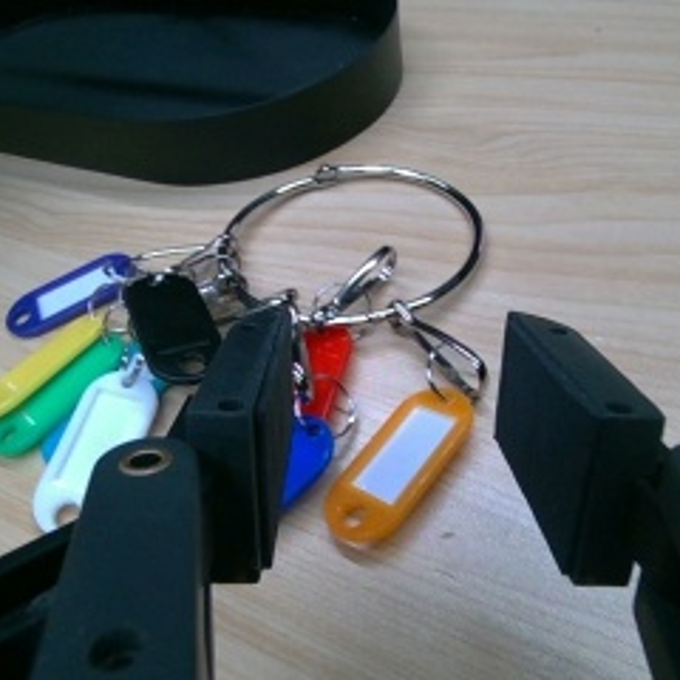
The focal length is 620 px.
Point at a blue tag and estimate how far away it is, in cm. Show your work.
Location: (313, 443)
Edges: (305, 491), (316, 418)
Size in pixels = √((316 − 305)² + (491 − 418)²) = 74 px
Real size ≈ 1.9 cm
Depth = focal length × real size / size in pixels = 620 × 1.9 / 74 = 15.9 cm
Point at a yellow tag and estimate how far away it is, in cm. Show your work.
Location: (381, 488)
Edges: (342, 536), (457, 392)
Size in pixels = √((457 − 342)² + (536 − 392)²) = 184 px
Real size ≈ 4.6 cm
Depth = focal length × real size / size in pixels = 620 × 4.6 / 184 = 15.5 cm
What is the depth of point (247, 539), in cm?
7.8
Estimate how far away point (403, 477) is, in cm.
14.7
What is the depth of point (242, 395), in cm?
8.0
